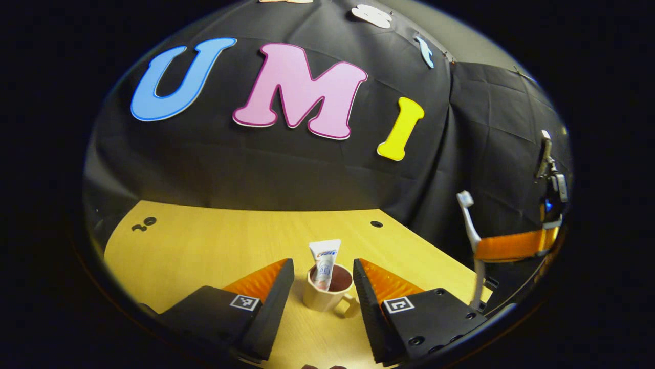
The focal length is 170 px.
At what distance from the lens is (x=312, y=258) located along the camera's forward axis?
15.49 inches

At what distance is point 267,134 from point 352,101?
292 millimetres

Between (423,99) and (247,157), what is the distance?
2.471 ft

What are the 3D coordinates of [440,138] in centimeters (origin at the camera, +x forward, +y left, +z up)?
(67.7, -59.9, 30.4)

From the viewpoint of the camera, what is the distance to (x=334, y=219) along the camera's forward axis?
617 mm

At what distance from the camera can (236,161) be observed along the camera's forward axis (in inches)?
16.90

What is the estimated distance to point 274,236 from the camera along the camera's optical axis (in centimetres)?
44.6

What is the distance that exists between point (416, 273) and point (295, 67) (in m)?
0.761

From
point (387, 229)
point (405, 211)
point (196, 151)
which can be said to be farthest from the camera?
point (405, 211)

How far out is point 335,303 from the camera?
0.733ft

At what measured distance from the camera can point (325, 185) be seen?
1.911ft

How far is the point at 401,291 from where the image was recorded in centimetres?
8.4

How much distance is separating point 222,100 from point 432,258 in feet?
2.867

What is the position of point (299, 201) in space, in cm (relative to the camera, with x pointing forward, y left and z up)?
(58.2, 10.1, -5.0)

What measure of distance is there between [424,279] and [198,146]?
2.578ft

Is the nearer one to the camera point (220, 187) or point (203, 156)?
point (203, 156)

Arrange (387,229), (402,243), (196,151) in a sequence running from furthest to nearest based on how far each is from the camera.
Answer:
(387,229) → (402,243) → (196,151)

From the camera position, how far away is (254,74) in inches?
12.22

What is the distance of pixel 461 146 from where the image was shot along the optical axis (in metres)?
0.642

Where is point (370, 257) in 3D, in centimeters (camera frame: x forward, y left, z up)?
(43.0, -12.7, -22.6)

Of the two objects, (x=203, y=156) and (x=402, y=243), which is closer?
(x=203, y=156)

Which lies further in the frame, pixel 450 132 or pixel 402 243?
pixel 450 132

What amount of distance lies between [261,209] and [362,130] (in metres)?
0.471
